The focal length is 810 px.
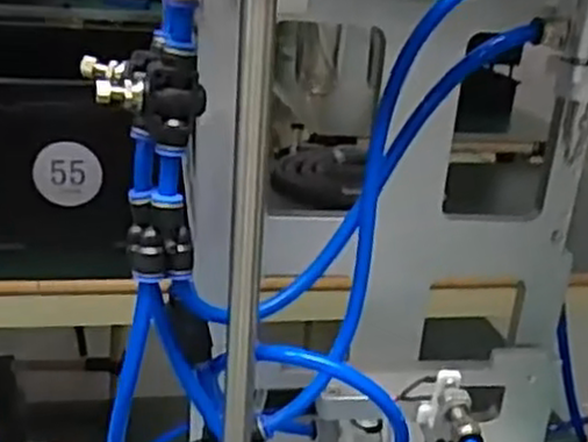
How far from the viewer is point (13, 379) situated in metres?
1.432

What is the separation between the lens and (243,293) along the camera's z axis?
1.258ft

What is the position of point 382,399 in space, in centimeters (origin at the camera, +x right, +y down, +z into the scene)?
(4.5, 9.1, 40.6)

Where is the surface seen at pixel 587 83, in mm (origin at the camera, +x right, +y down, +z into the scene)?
(151, -70, 426)

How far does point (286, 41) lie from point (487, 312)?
23.1 centimetres

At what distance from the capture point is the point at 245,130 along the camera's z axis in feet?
1.167

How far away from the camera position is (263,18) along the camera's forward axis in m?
0.341

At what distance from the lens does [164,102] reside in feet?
1.167

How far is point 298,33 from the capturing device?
54.1cm

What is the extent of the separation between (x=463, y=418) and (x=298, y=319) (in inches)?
9.33

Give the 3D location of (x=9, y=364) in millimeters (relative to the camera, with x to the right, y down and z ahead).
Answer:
(-501, 255, 1426)

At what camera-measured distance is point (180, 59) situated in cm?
35.9

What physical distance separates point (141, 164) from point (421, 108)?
0.150 meters

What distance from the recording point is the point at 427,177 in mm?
535

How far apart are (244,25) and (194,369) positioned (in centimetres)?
18.3

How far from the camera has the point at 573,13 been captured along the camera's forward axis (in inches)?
16.40
